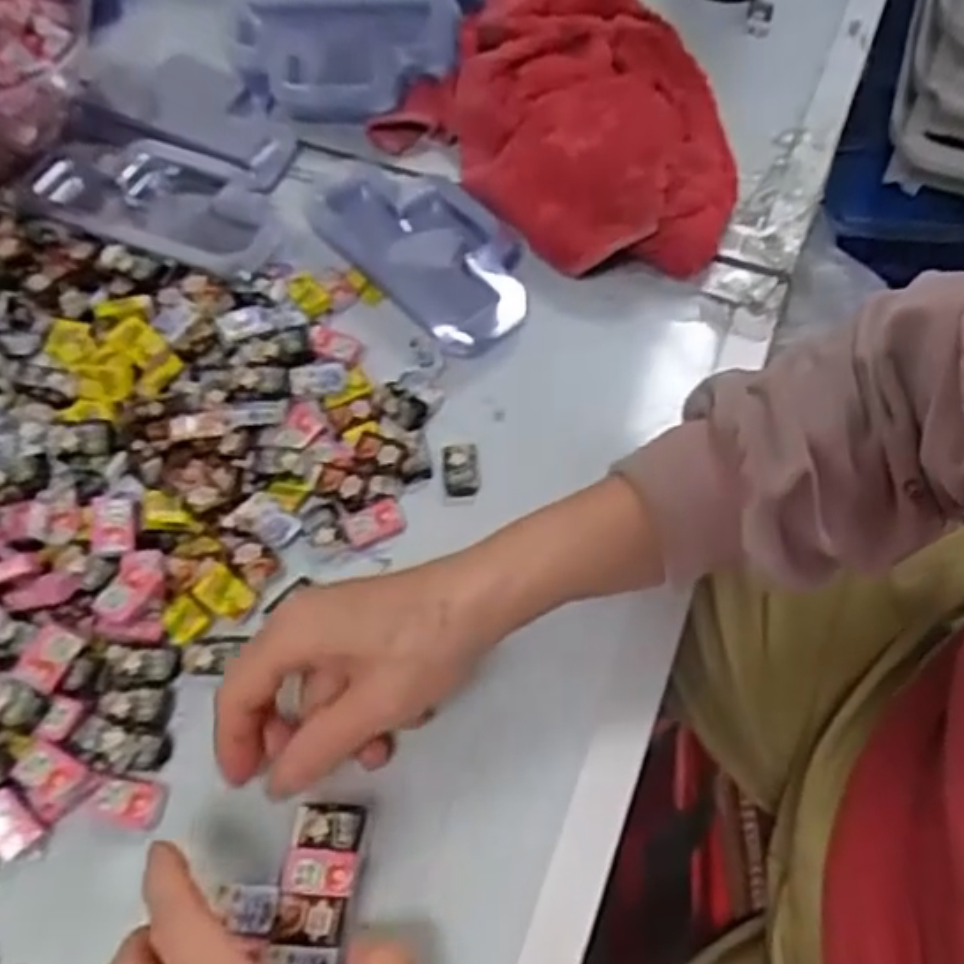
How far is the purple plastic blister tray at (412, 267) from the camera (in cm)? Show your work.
Edge pixels: (342, 176), (516, 331)
Physical size ≈ 13.0 cm
Apparent size = √((516 - 342)² + (331 - 176)²) = 233 px
Focal length ≈ 1000 px
Depth = focal length × physical size / apparent size = 1000 × 13.0 / 233 = 55.8 cm
